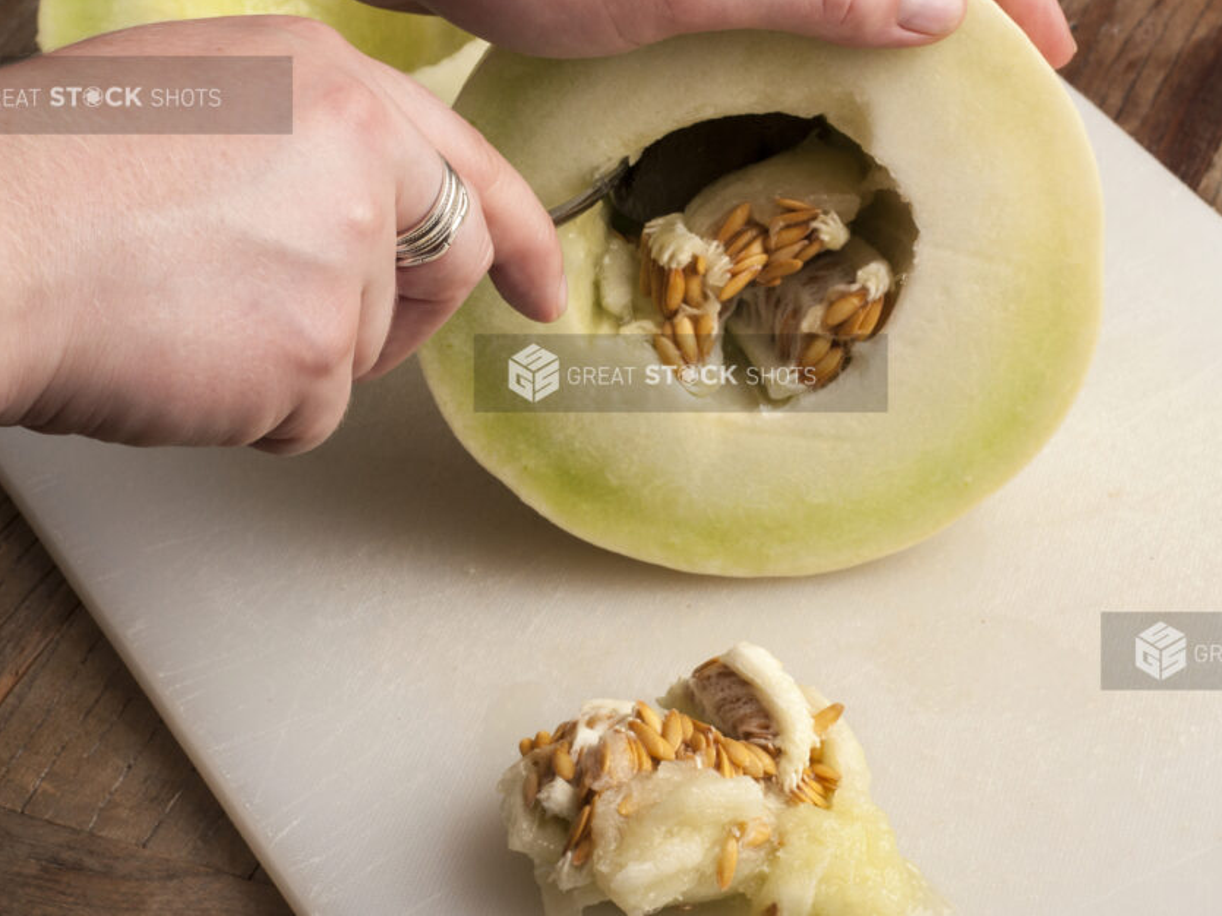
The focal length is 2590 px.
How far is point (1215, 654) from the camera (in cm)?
58.9
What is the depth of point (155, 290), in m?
0.470
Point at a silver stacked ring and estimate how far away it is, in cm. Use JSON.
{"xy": [435, 223], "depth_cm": 51.2}
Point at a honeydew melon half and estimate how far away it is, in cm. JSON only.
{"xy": [935, 331], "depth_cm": 57.6}
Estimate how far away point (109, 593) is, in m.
0.603
